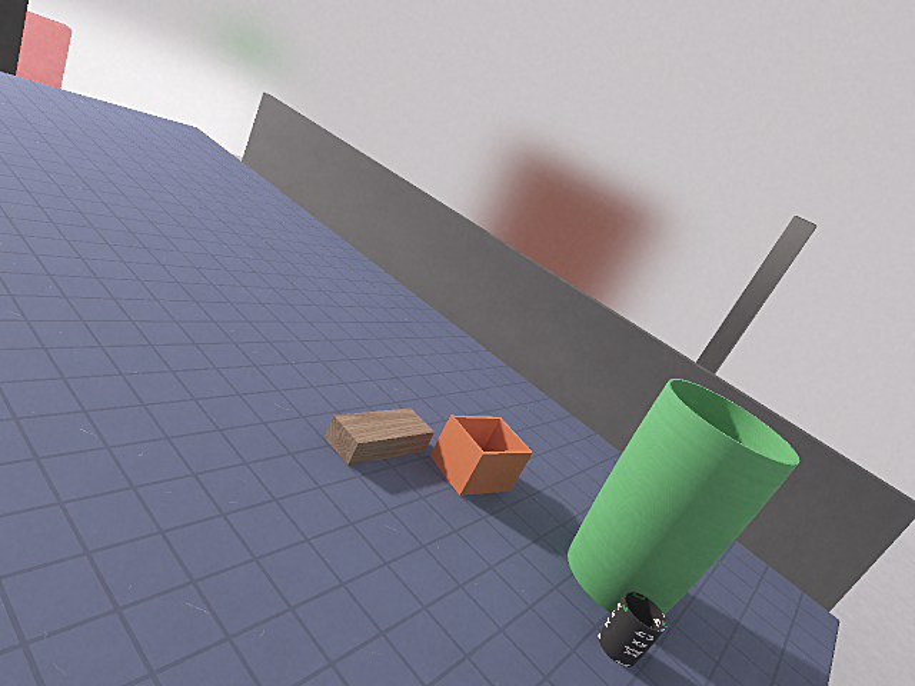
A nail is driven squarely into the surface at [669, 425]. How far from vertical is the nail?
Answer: roughly 90°
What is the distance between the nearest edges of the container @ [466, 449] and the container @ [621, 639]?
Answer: roughly 15.4 centimeters
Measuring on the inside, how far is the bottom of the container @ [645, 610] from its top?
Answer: roughly 3.9 centimeters
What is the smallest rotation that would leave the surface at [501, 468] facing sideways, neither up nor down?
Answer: roughly 0°
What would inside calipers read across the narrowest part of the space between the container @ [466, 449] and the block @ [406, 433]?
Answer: roughly 0.7 centimeters
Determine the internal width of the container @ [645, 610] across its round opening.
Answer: roughly 3.3 centimeters
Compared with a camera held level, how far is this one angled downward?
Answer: roughly 20°
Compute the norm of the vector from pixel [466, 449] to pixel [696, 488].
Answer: roughly 19.8 centimeters
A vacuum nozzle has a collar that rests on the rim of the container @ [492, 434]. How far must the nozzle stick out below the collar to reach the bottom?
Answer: roughly 4.6 centimeters
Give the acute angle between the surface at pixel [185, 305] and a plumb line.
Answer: roughly 90°
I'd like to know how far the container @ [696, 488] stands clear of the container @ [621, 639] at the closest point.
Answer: roughly 1.4 centimeters
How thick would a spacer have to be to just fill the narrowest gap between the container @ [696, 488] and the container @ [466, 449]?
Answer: roughly 7.2 centimeters
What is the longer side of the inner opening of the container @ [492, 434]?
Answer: roughly 6.2 centimeters
